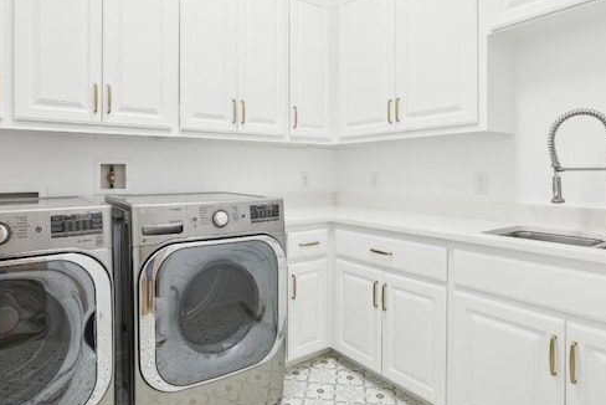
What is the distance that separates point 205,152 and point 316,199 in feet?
3.06

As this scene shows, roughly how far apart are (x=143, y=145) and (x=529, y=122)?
2.03 metres

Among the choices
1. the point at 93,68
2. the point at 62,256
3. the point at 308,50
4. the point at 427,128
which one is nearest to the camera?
the point at 62,256

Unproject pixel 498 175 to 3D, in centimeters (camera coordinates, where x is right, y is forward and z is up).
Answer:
(103, 216, 15)

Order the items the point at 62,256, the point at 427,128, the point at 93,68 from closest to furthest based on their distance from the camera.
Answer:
the point at 62,256 → the point at 93,68 → the point at 427,128

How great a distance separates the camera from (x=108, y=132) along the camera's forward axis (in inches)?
72.1

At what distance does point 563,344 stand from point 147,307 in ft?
4.89

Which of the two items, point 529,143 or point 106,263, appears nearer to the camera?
point 106,263

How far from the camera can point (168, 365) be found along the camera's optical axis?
163 centimetres

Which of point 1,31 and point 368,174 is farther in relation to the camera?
point 368,174

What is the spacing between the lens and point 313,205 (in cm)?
298

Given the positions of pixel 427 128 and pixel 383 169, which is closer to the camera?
pixel 427 128

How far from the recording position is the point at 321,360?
244cm

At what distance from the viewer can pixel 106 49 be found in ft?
5.81

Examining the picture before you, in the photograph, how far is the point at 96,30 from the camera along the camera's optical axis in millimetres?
1738

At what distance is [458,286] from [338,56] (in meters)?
1.63

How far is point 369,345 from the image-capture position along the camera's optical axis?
214 centimetres

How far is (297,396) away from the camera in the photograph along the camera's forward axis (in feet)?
6.78

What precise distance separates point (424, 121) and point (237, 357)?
4.88 feet

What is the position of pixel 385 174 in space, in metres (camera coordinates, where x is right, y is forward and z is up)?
(0.55, 2.73, 0.19)

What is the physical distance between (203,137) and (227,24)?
64 cm

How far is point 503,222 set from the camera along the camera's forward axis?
2.09 metres

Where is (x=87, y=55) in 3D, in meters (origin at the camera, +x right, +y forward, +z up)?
(-0.96, 1.73, 0.66)
